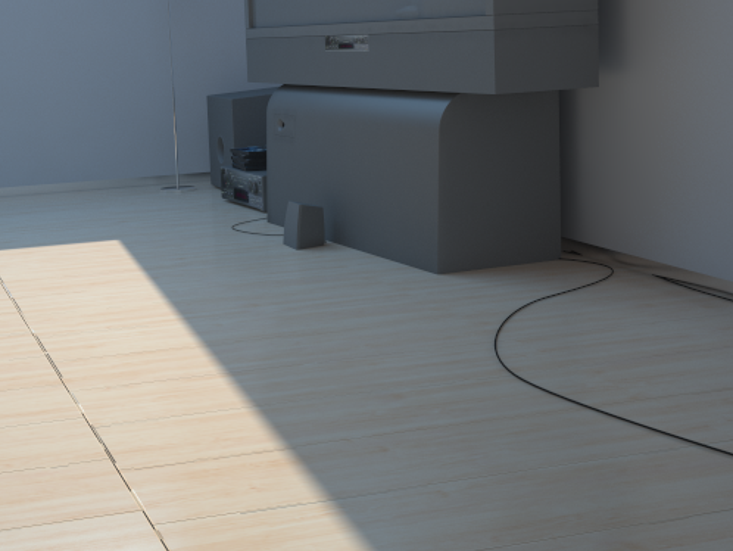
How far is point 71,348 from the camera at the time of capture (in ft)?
9.41

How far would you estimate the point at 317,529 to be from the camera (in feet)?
5.96

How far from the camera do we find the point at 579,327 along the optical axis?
296 cm

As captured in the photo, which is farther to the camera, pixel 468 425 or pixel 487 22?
pixel 487 22

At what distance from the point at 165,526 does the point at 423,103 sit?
2.05 metres

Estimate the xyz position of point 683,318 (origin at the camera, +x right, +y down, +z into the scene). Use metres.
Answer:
(0.70, 0.09, 3.02)

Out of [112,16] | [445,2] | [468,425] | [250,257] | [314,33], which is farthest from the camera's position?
[112,16]

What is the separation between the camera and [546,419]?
230 cm

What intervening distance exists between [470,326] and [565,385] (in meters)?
0.52

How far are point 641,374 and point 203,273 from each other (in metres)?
1.53

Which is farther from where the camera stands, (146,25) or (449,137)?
(146,25)

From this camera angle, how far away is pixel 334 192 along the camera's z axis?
13.6 ft

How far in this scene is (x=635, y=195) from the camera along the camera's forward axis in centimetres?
355

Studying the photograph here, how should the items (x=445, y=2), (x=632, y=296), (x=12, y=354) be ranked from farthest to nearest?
(x=445, y=2)
(x=632, y=296)
(x=12, y=354)

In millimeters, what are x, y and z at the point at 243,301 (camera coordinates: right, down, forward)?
(-313, 66, 3327)

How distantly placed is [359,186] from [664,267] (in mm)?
972

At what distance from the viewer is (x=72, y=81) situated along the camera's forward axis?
5.73 metres

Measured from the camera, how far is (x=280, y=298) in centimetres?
335

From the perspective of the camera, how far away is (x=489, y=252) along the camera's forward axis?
367 centimetres

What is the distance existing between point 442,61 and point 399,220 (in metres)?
0.49

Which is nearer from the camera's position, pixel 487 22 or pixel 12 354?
pixel 12 354

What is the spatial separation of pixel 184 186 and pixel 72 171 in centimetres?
52

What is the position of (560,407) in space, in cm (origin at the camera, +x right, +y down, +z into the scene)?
(34, 23, 237)
